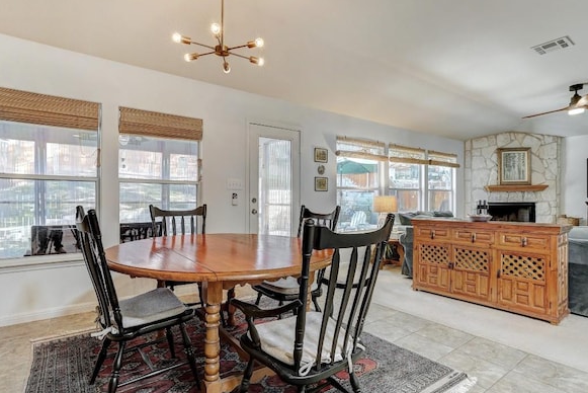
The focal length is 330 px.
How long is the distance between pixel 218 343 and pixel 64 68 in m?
2.90

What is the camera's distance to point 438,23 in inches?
118

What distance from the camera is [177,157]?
3.66 m

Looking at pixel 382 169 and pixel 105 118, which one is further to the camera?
pixel 382 169

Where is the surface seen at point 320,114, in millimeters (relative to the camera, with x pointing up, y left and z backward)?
(1205, -386, -4879)

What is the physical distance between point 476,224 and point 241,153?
269 cm

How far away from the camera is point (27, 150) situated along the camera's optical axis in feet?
9.43

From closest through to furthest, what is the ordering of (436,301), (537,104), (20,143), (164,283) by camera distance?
(164,283), (20,143), (436,301), (537,104)

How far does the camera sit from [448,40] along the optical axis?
3.29 metres

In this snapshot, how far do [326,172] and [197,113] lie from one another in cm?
210

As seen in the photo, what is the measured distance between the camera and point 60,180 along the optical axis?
9.84ft

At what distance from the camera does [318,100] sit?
458cm

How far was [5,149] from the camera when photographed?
2.78 metres

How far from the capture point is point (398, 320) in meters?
2.88

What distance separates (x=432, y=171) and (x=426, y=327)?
493 cm

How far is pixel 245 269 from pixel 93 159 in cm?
252

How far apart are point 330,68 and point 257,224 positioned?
209 centimetres

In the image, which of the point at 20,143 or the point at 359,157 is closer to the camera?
the point at 20,143

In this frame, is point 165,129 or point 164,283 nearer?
point 164,283

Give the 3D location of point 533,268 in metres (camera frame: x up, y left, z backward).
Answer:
(-0.63, -2.10, -2.92)

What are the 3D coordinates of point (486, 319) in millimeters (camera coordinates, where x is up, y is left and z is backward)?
(-1082, -1689, -2923)

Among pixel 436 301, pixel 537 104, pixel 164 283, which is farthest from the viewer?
pixel 537 104

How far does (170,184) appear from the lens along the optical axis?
11.9 ft
